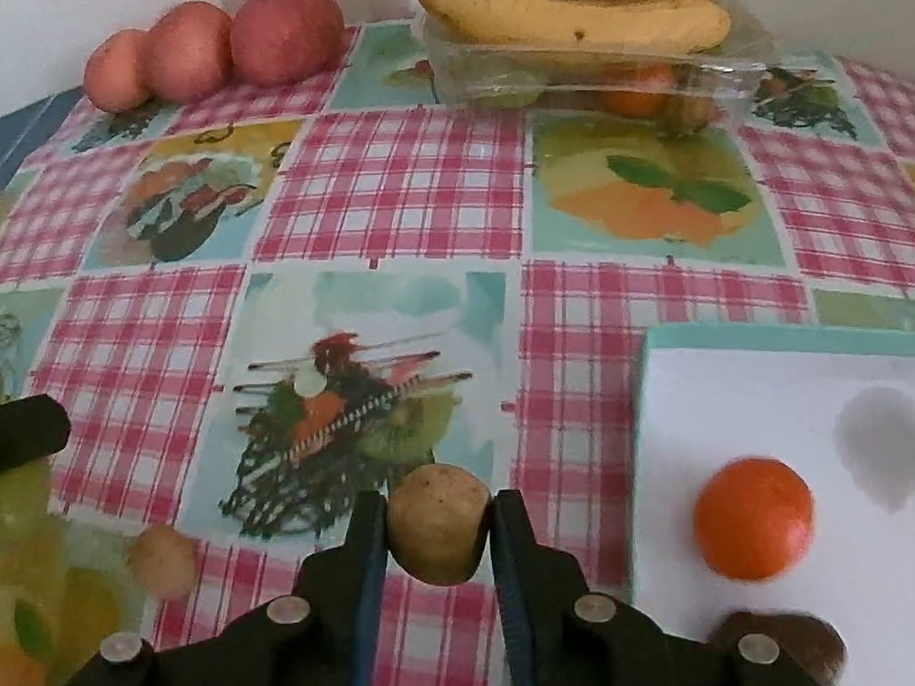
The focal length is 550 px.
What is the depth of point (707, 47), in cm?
21.6
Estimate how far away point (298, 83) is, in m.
0.330
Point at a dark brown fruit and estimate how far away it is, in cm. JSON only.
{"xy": [813, 642], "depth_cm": 10.9}
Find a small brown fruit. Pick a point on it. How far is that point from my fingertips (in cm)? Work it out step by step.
Where the fingertips would meet: at (436, 516), depth ~ 12.9 cm
Small brown fruit: at (440, 522), depth ~ 10.7 cm
Forward = object depth - fingertip depth = 10.7 - 12.9 = -2.2 cm
Right of the fingertips ~ 0.1 cm
Down from the fingertips ~ -0.5 cm
Straight-line distance = sqrt(forward**2 + right**2 + down**2) = sqrt((-2.2)**2 + 0.1**2 + (-0.5)**2) = 2.3 cm
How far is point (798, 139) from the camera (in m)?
0.245
